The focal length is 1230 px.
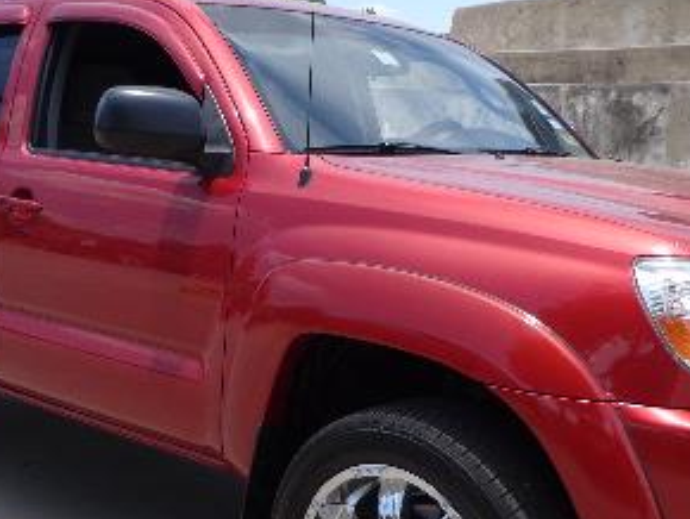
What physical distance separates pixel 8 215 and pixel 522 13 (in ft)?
25.5

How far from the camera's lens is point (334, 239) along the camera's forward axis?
9.75 ft

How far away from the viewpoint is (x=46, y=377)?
3841 mm

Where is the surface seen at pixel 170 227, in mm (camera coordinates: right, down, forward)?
(-479, -87, 3401)

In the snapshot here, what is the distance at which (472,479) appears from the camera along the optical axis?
2.63 m

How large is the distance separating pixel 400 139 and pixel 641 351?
4.30 ft

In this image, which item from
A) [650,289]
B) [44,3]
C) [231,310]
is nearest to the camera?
[650,289]

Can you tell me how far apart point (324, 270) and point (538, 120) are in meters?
1.62

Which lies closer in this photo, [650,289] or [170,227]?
[650,289]

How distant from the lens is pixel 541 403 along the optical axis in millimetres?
2533

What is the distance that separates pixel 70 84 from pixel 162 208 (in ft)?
2.55

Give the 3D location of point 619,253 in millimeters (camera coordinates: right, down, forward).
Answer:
(561, -11, 2528)

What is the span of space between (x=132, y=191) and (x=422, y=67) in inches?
43.3

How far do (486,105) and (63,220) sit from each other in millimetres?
1431

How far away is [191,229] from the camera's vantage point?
132 inches

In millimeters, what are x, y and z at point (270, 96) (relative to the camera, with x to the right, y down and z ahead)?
(-206, -445, 3433)

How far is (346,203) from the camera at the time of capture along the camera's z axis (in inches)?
118

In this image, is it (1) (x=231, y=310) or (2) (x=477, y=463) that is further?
(1) (x=231, y=310)

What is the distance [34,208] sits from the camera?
12.5 feet

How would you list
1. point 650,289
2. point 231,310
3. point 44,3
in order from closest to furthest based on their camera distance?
point 650,289, point 231,310, point 44,3

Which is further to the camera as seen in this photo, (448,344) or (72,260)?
(72,260)

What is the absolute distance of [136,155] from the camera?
3469 mm

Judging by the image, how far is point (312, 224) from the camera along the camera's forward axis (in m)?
3.04
